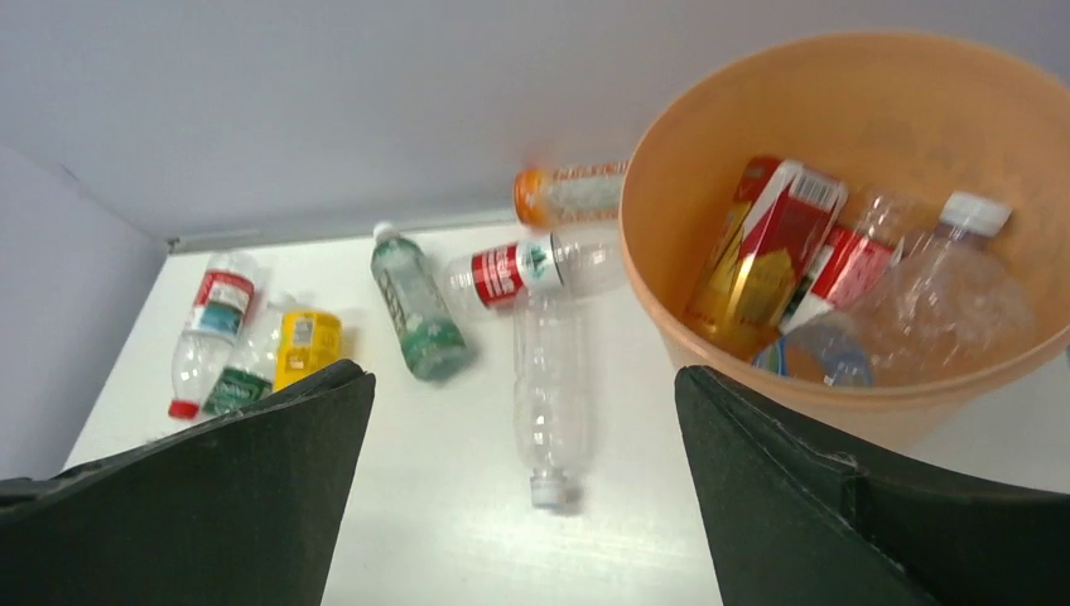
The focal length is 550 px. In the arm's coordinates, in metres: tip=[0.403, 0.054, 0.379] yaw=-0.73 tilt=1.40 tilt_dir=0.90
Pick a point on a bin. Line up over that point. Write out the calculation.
Bin: pixel (651, 297)
Where the gripper would land: (668, 531)
Offset right in the picture ≈ 0.027 m, after correcting for the viewing angle (in raw pixels, the point is left of the landing spot)
Offset up in the picture ≈ 0.086 m
Picture right, in the arm's axes = (cos(yaw), sin(yaw)) = (cos(-0.73), sin(-0.73)) = (0.745, -0.667)
Picture up, in the arm's axes = (-sin(yaw), cos(yaw)) = (0.667, 0.745)
Move = offset right × picture right + offset up × picture up = 0.027 × (0.745, -0.667) + 0.086 × (0.667, 0.745) = (0.077, 0.046) m
Target = tip + move = (0.403, 0.054) + (0.077, 0.046) = (0.480, 0.100) m
Distance to move = √(0.077² + 0.046²) = 0.090 m
Lined up already (within 0.02 m)? 0.090 ≥ 0.02, so no
